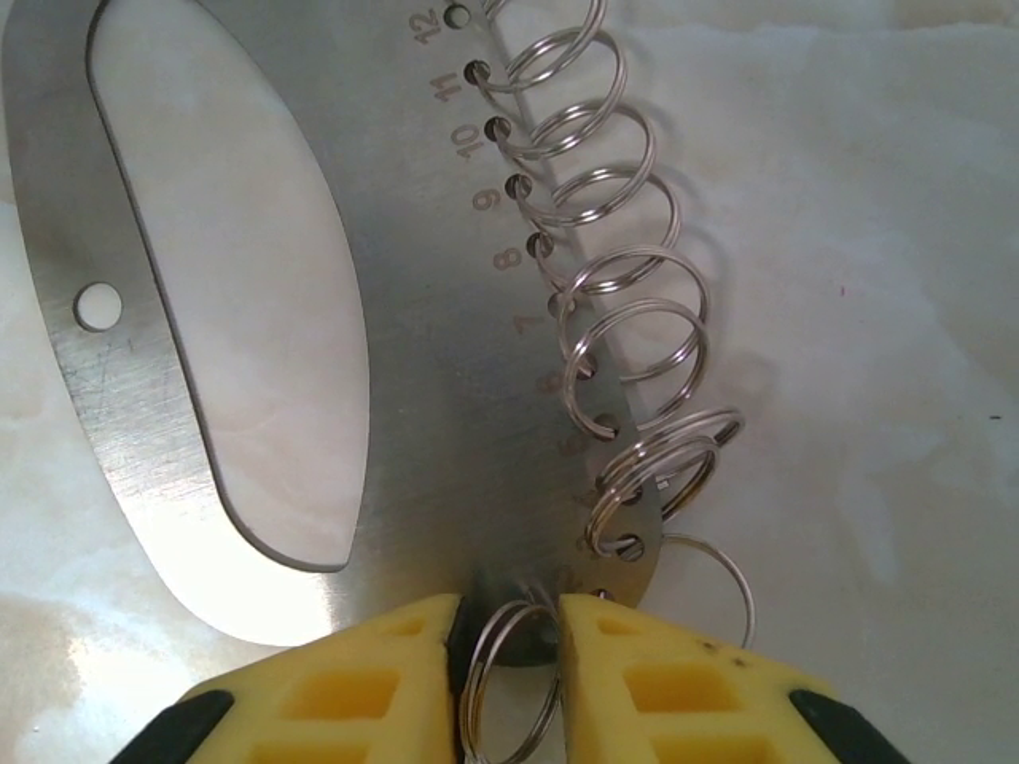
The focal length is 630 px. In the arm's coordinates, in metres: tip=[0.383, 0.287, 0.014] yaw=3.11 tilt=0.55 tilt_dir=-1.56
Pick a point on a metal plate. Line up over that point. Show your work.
Metal plate: pixel (480, 481)
Going straight down, the gripper lands at: (514, 624)
Offset right in the image ≈ -0.005 m
Offset up in the image ≈ 0.021 m
Image right, in the arm's axes = (cos(yaw), sin(yaw)) = (cos(3.11), sin(3.11)) = (-1.000, 0.032)
Image up, in the arm's axes = (-sin(yaw), cos(yaw)) = (-0.032, -1.000)
Move = offset right × image right + offset up × image up = -0.005 × (-1.000, 0.032) + 0.021 × (-0.032, -1.000) = (0.004, -0.021) m
Target = tip + move = (0.383, 0.287) + (0.004, -0.021) = (0.387, 0.266) m
Distance to move = √(0.004² + (-0.021)²) = 0.021 m
Lined up before the move (within 0.02 m)? 0.021 ≥ 0.02, so no
